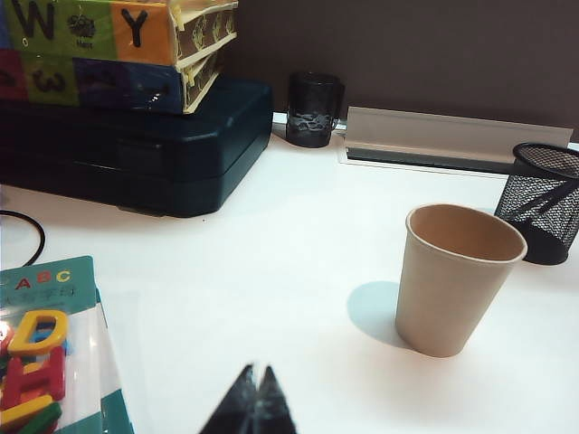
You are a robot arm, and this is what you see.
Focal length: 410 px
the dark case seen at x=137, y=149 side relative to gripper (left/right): left
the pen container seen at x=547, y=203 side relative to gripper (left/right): right
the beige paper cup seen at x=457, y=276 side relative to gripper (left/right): right
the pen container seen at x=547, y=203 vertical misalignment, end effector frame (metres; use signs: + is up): -0.098
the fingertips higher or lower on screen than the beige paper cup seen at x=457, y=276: lower
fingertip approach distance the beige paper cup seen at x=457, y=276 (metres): 0.141
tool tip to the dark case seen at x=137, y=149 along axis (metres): 0.309
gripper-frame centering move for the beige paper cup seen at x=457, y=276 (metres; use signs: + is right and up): (0.106, -0.075)
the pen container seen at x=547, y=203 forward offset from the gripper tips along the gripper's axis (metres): 0.286
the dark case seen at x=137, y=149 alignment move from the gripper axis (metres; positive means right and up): (-0.146, -0.054)
